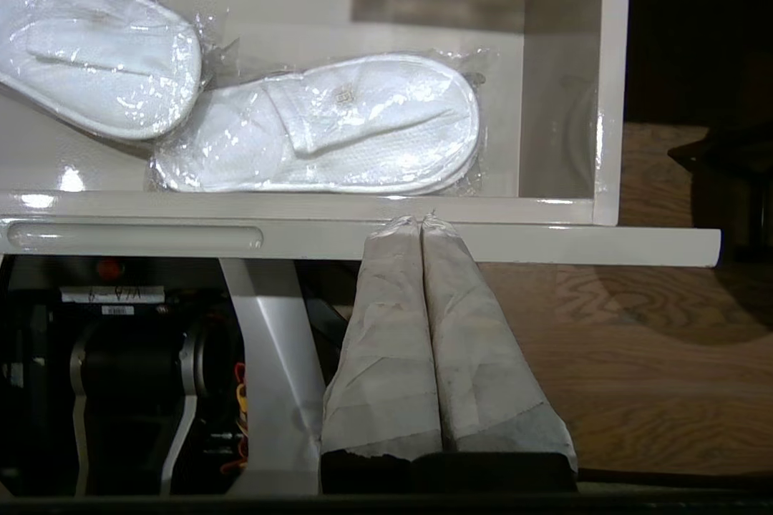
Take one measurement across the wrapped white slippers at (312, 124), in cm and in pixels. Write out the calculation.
True size ~ 23.7 cm
Endpoints: (183, 124), (479, 124)
Size in the image = 479 - 183 = 296 px
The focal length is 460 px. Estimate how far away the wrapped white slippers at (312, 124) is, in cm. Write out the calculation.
Depth = focal length * true size / size in the image = 460 * 23.7 / 296 = 36.8 cm
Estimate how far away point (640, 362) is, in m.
0.813
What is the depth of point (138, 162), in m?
0.402
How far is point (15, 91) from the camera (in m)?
0.398
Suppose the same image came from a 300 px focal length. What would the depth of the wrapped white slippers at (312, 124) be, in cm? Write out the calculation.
Depth = focal length * true size / size in the image = 300 * 23.7 / 296 = 24.0 cm
